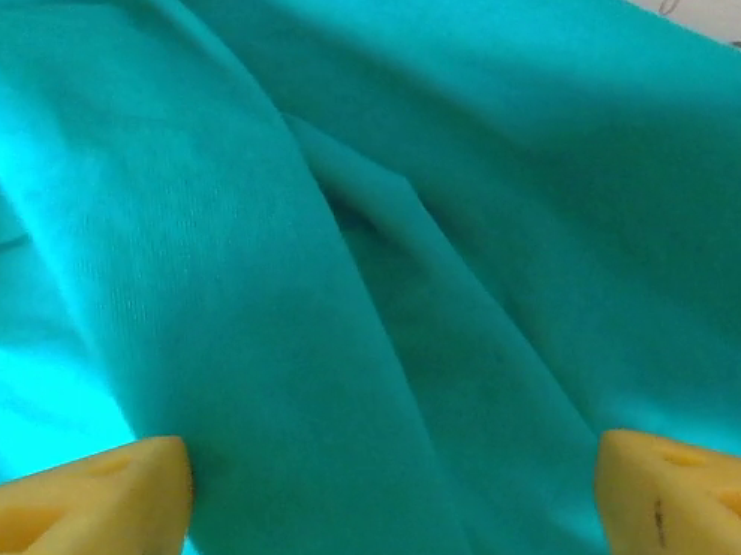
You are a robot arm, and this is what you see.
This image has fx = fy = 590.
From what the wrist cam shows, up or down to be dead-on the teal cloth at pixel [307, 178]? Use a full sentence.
In the gripper's camera frame, the direction toward the teal cloth is up.
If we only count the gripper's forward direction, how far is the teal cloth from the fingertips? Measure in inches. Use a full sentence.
The remaining forward travel before the fingers are even with the teal cloth is 2.0in.
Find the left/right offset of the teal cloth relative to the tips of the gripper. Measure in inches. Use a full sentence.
Taken left-right from the claw, the teal cloth is located 0.7in to the left.
